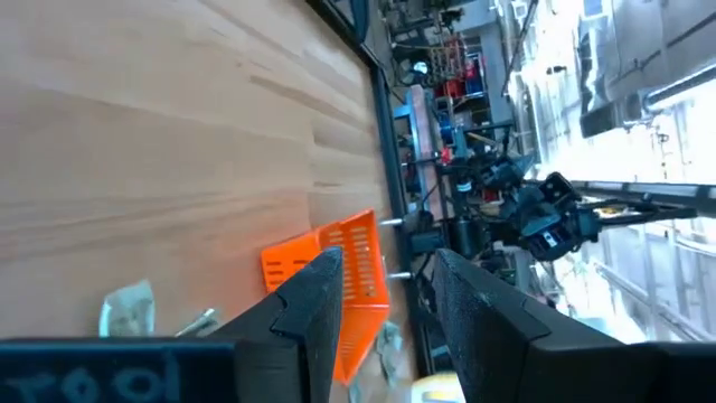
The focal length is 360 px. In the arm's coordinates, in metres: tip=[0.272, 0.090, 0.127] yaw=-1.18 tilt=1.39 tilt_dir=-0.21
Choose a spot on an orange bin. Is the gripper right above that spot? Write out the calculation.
Orange bin: at (351, 234)
Going straight down, the gripper lands at: (68, 312)
Offset right in the image ≈ 0.220 m
Offset up in the image ≈ 0.147 m
Image right, in the arm's axes = (cos(yaw), sin(yaw)) = (cos(-1.18), sin(-1.18)) = (0.381, -0.925)
Image up, in the arm's axes = (-sin(yaw), cos(yaw)) = (0.925, 0.381)
Move = offset right · image right + offset up · image up = 0.220 · (0.381, -0.925) + 0.147 · (0.925, 0.381) = (0.220, -0.147) m
Target = tip + move = (0.272, 0.090) + (0.220, -0.147) = (0.492, -0.057) m
Length of the move = √(0.220² + (-0.147)²) = 0.265 m
Lined up (within 0.02 m)? 0.265 ≥ 0.02, so no
